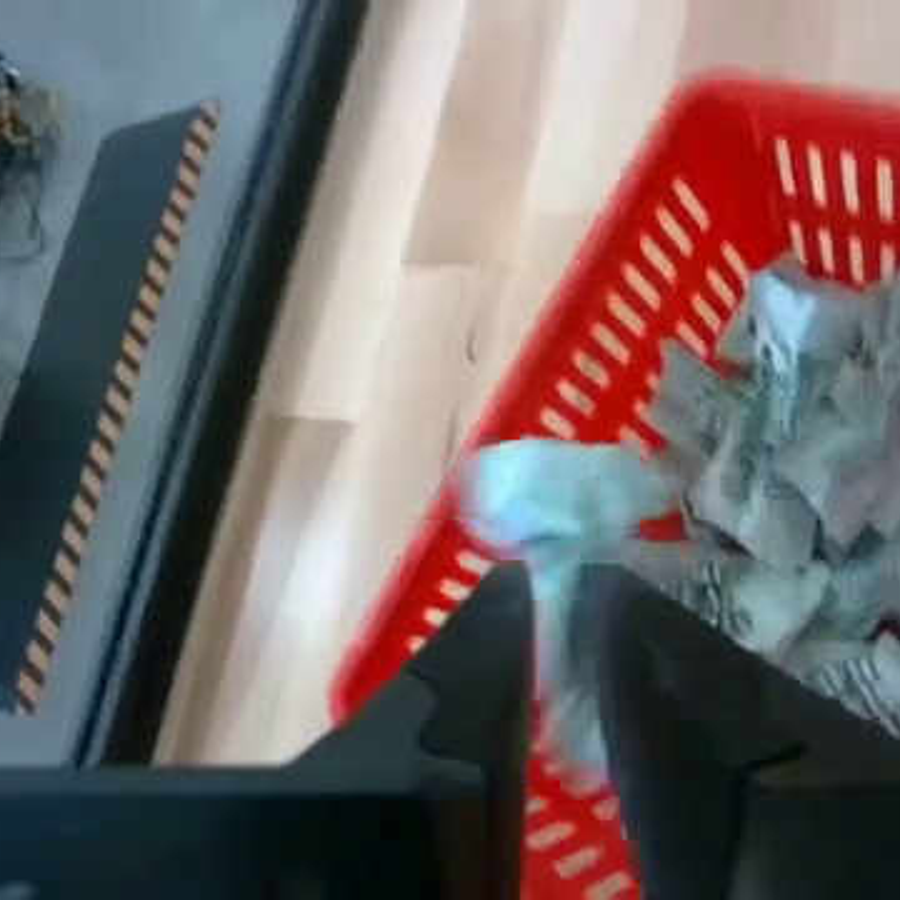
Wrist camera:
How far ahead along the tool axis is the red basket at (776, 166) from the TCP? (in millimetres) Around 81 millimetres to go.
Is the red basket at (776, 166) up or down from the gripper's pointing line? It's up in the gripper's frame.
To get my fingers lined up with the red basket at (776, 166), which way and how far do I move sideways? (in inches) 1.9 inches right.
